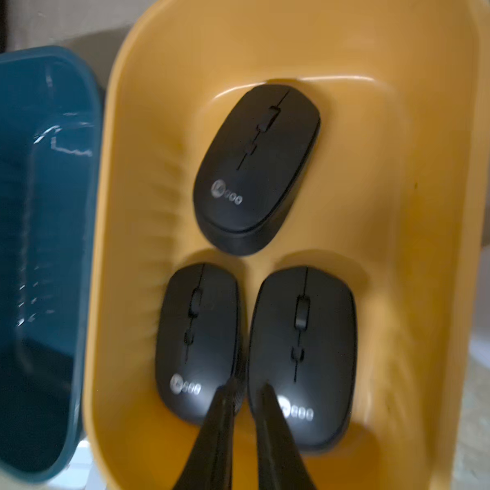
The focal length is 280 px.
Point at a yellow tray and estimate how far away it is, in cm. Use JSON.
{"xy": [394, 67], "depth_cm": 14.0}
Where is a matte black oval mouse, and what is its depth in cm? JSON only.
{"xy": [200, 335], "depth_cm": 16.4}
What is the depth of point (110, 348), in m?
0.153
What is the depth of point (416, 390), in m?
0.118
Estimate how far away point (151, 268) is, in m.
0.178
